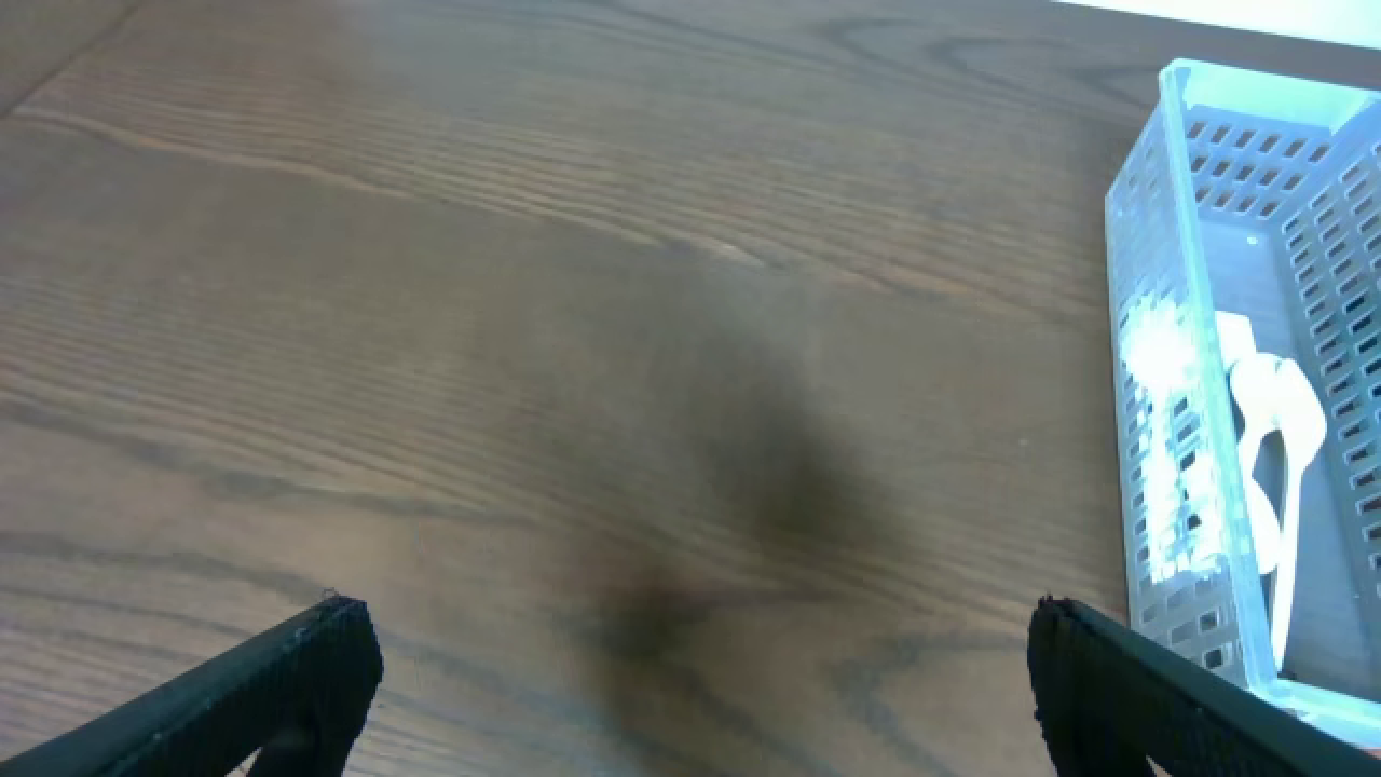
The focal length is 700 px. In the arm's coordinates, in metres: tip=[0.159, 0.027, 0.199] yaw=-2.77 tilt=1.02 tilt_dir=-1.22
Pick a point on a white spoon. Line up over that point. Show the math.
White spoon: pixel (1302, 411)
Where the gripper would land: (669, 764)
Error right in the image ≈ 0.313 m
Error up in the image ≈ 0.159 m
Image right, in the arm's axes = (cos(yaw), sin(yaw)) = (cos(-2.77), sin(-2.77)) = (-0.932, -0.363)
Image up, in the arm's axes = (-sin(yaw), cos(yaw)) = (0.363, -0.932)
Move = error right * image right + error up * image up = 0.313 * (-0.932, -0.363) + 0.159 * (0.363, -0.932) = (-0.234, -0.262) m
New position = tip + move = (0.159, 0.027) + (-0.234, -0.262) = (-0.075, -0.235) m
Distance to move = sqrt((-0.234)^2 + (-0.262)^2) = 0.351 m
Lined up before moving (within 0.02 m)? 0.351 >= 0.02, so no
